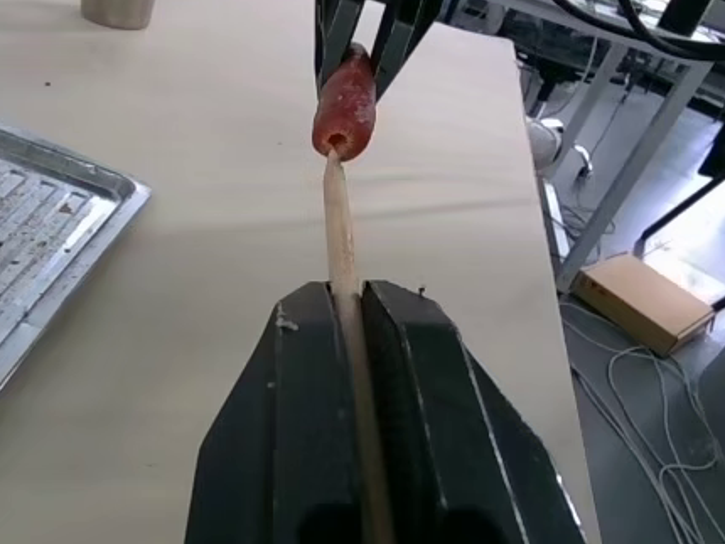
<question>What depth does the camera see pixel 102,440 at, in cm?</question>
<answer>Roughly 17.0 cm from the viewpoint.</answer>
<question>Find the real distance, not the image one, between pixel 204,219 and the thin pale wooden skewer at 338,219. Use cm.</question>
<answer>Close to 15.7 cm.</answer>
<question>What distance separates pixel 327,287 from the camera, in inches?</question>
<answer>Around 3.8 in.</answer>
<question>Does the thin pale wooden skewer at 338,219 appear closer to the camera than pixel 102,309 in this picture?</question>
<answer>yes</answer>
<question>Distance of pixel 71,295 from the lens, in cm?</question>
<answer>Pixel 71,295 sits about 20.4 cm away.</answer>
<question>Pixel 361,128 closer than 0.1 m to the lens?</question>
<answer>no</answer>
